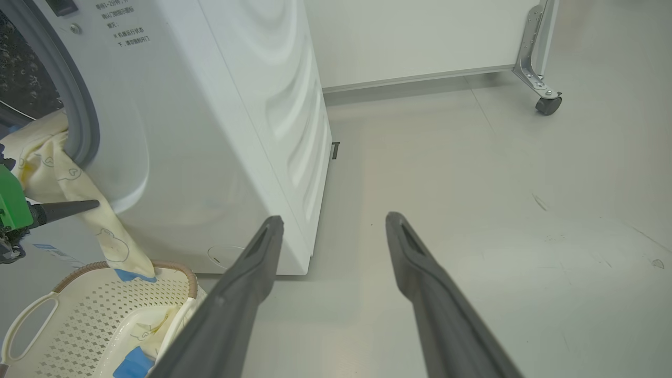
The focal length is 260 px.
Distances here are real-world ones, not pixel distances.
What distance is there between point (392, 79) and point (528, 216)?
55.4 centimetres

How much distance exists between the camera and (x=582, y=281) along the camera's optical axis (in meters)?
0.406

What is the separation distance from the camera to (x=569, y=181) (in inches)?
21.39

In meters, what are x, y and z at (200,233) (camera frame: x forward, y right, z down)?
(0.398, -0.207, 0.068)

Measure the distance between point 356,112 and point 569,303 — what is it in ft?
2.361

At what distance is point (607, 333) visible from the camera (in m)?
0.352

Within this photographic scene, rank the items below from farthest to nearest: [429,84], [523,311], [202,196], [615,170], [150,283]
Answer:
[429,84], [615,170], [150,283], [523,311], [202,196]

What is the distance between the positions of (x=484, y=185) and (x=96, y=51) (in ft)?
2.153

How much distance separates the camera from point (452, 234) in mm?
507

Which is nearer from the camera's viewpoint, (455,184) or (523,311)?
(523,311)

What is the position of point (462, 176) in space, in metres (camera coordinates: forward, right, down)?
(0.606, 0.295, -0.029)

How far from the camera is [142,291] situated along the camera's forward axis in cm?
46.8

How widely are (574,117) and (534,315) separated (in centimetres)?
58.5

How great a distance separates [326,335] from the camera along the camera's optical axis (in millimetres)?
422

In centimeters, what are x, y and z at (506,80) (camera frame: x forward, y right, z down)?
(86.0, 57.1, -36.4)

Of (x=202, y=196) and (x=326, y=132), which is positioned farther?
(x=326, y=132)

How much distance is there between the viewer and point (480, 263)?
459 mm

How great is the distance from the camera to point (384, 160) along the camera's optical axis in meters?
0.690

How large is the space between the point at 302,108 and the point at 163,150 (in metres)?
0.258

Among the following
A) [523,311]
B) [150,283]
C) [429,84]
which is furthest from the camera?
[429,84]

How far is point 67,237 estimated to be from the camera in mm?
459

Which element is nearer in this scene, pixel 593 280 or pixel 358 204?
pixel 593 280

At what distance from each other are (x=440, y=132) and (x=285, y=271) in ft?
1.818
